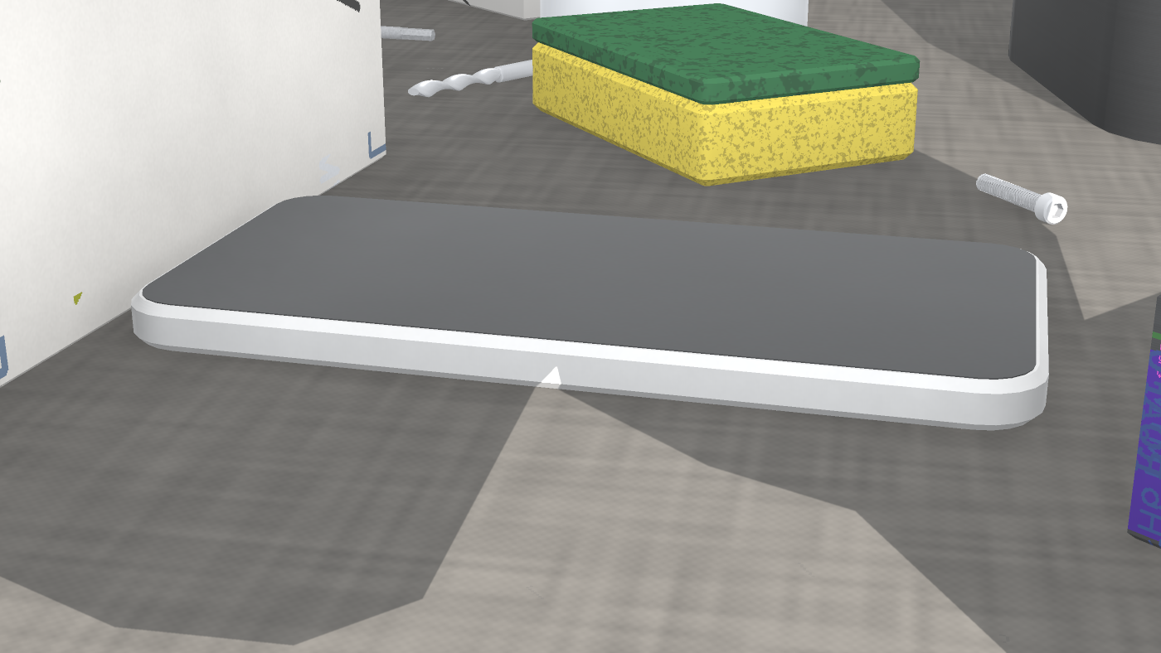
Tell me which of the sponge at (726, 91) and the phone at (623, 308) sits nearer to the lens. Answer: The phone
From where this photo was taken, how far away is the point at (1095, 108)? Answer: 432 mm
depth from camera for the bolt at (1026, 199) Answer: 351 mm
is the point at (580, 473) closer than 90 mm to the camera Answer: No
How far off is the point at (288, 341) from whoever took this picture? Answer: 268 mm
Tell me the distance from the viewpoint to the point at (58, 325). Answer: 273 mm
How far from the bolt at (1026, 199) is the phone at (623, 308)? Answer: 121 mm
distance from the point at (2, 136) to the sponge at (726, 91)? Answer: 169 mm
